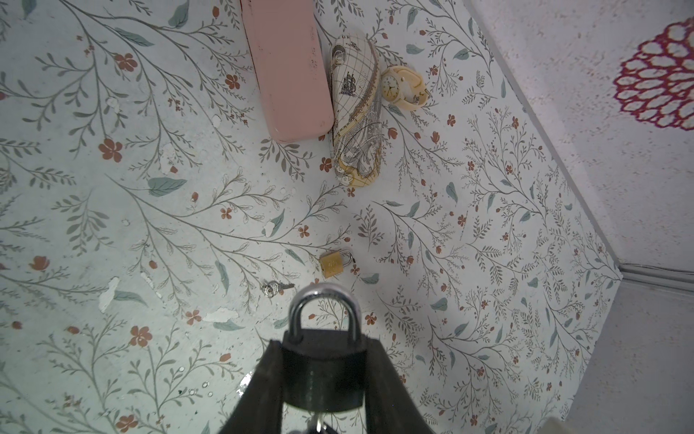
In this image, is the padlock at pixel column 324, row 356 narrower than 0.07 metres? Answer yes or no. Yes
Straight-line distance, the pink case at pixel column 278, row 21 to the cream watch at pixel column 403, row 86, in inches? About 6.6 inches, straight-line.
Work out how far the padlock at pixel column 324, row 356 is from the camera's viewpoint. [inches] I'd say 3.1 inches.
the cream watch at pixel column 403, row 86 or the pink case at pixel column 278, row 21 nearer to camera The closer one is the pink case.
